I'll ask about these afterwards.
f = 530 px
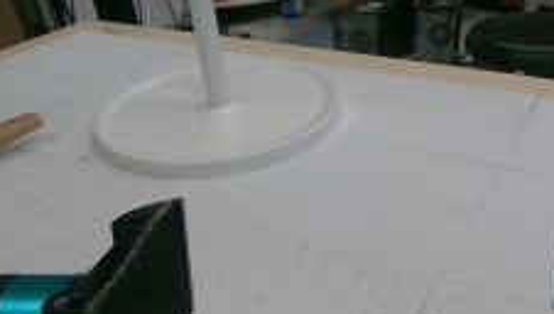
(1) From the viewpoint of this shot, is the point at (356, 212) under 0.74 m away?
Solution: Yes.
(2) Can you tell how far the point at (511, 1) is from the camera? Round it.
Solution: About 2.81 m.
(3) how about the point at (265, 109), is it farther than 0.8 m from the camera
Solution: No.
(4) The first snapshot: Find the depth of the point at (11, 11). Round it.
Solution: About 2.02 m.
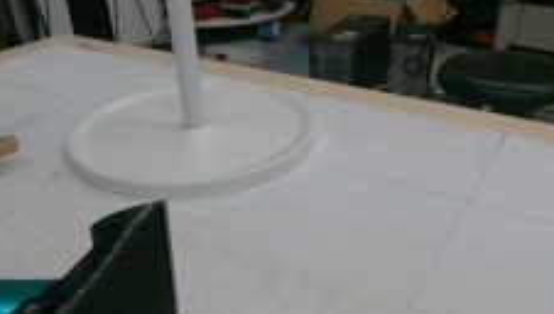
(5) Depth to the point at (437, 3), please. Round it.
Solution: About 2.82 m.
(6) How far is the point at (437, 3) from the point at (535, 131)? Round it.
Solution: About 2.55 m.
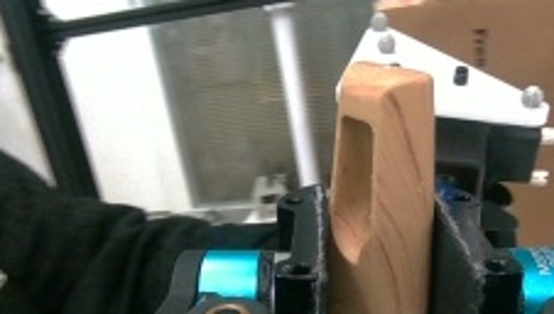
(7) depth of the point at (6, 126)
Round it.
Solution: About 2.65 m.
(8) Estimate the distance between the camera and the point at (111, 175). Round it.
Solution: About 2.99 m.
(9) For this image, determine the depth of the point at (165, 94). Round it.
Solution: About 2.83 m.
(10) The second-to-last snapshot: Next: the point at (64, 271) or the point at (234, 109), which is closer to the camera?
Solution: The point at (64, 271).
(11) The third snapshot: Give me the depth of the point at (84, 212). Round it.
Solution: About 0.44 m.
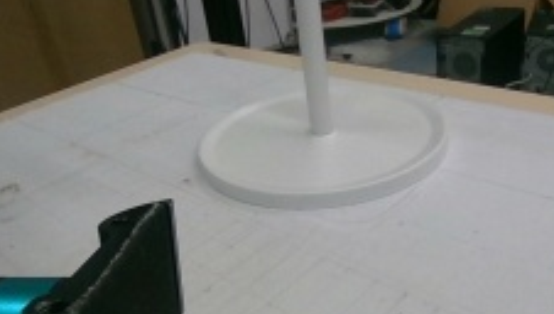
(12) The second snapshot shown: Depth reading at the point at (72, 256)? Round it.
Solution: About 0.34 m.
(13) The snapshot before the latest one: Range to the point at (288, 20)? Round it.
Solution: About 1.94 m.
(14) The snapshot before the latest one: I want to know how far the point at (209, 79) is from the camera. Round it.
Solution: About 2.73 m.
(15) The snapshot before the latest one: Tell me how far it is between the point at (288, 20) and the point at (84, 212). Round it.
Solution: About 1.59 m.
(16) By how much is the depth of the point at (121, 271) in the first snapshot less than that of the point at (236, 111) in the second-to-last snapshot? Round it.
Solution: 2.64 m.
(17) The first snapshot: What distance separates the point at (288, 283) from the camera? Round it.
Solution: About 0.28 m.
